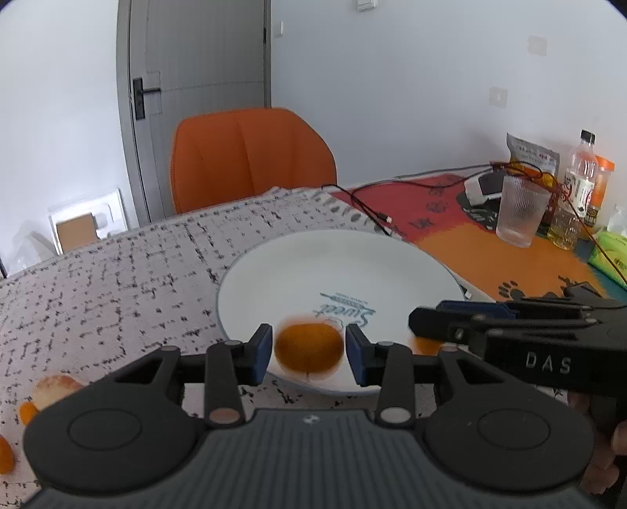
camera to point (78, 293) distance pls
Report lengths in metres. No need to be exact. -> 0.27 metres
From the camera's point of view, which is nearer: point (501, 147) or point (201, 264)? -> point (201, 264)
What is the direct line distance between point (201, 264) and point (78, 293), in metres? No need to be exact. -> 0.17 metres
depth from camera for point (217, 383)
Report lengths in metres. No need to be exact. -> 0.07 metres
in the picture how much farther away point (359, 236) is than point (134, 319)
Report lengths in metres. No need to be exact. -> 0.07 metres
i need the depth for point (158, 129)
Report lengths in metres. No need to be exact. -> 1.28 metres
